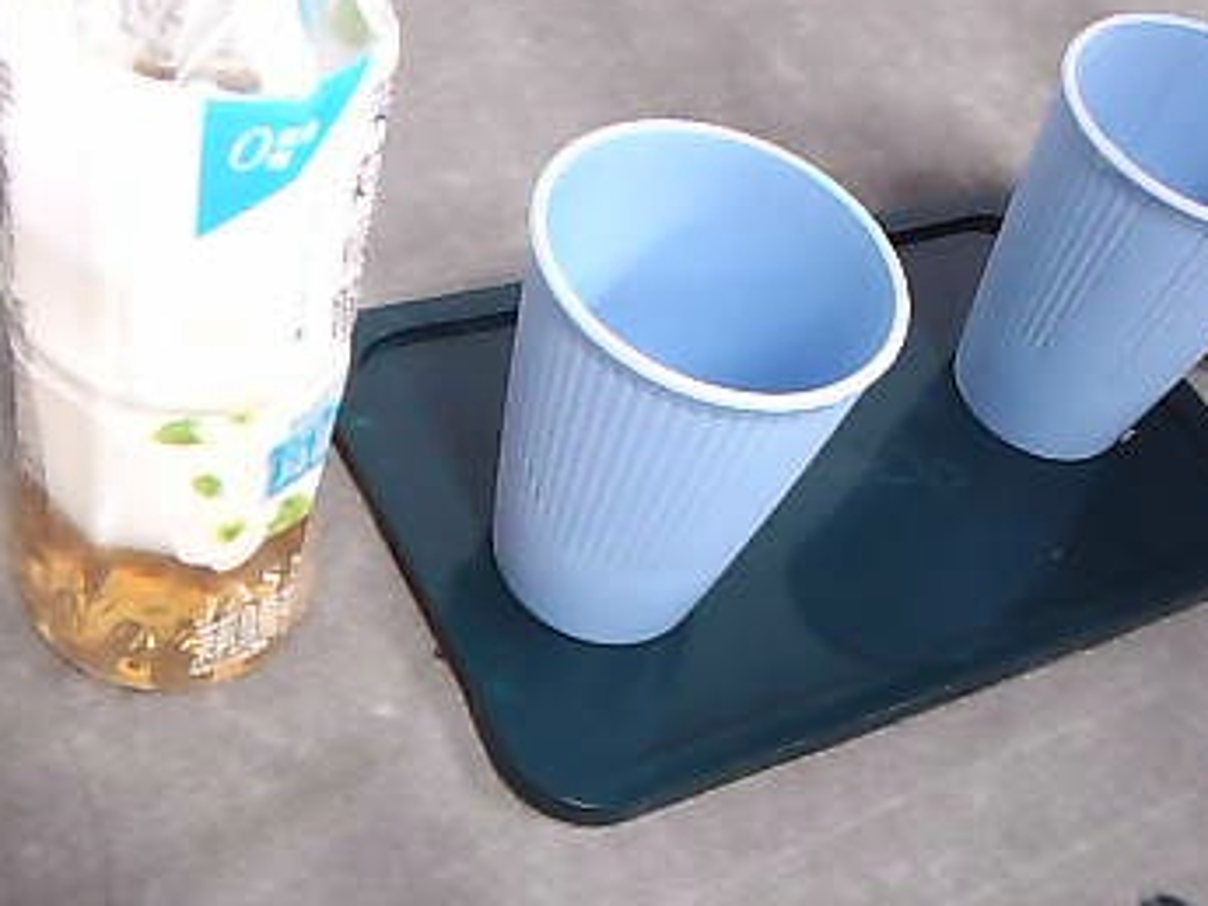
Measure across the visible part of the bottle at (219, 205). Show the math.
Real span ≈ 5.9 cm
Opposite edges: (9, 215), (372, 199)
Span in the image = √((372 - 9)² + (215 - 199)²) = 363 px
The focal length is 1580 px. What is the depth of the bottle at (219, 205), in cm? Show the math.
Depth = focal length · real span / span in the image = 1580 · 5.9 / 363 = 25.7 cm
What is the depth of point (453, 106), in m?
0.508
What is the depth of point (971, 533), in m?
0.455
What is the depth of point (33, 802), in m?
0.341
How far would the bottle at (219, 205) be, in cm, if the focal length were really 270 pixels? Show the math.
Depth = focal length · real span / span in the image = 270 · 5.9 / 363 = 4.4 cm
